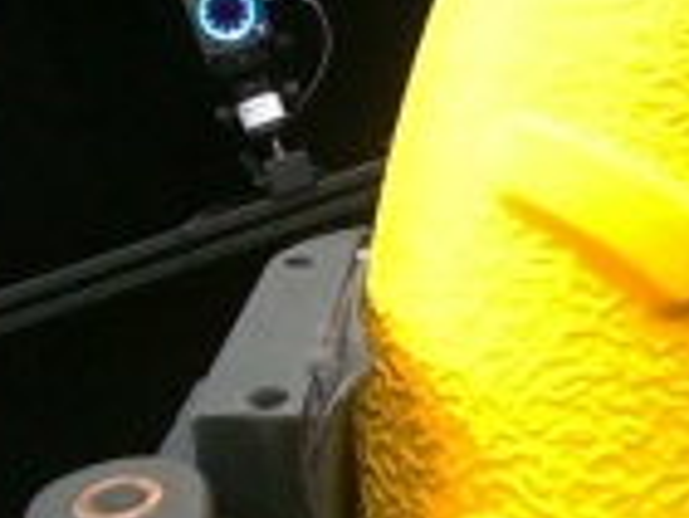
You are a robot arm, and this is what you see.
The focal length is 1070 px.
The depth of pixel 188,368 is 108.2 cm.
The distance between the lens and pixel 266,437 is 7.4 cm.
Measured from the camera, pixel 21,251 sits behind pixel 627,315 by 100.1 cm.
